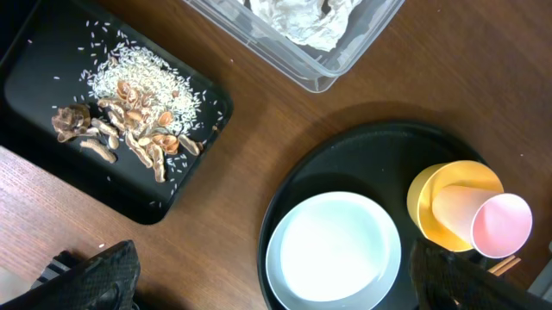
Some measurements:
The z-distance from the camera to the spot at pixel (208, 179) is 36.6 centimeters.
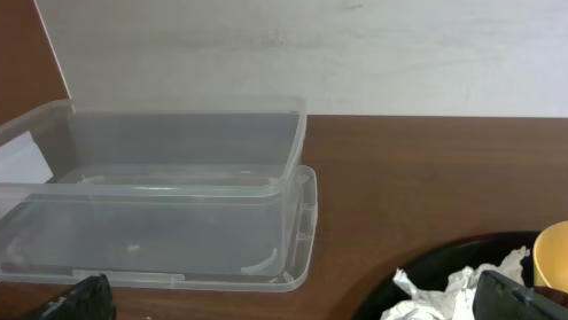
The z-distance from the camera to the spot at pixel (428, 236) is 35.3 centimeters.
